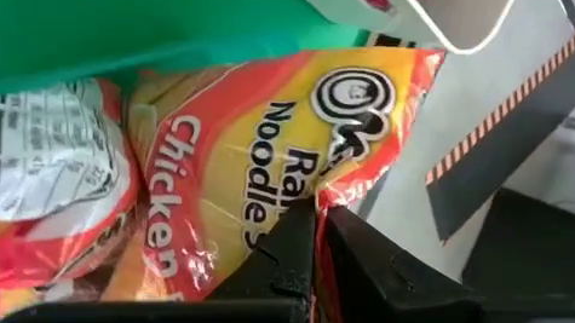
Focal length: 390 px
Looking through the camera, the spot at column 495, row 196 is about 216.1 centimeters away.
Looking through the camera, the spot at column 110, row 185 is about 11.0 centimeters away.
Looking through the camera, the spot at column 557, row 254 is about 188.1 centimeters away.
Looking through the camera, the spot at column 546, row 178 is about 243.9 centimeters away.
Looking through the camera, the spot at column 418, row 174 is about 171.6 centimeters away.
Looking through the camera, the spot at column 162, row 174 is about 12.0 centimeters away.
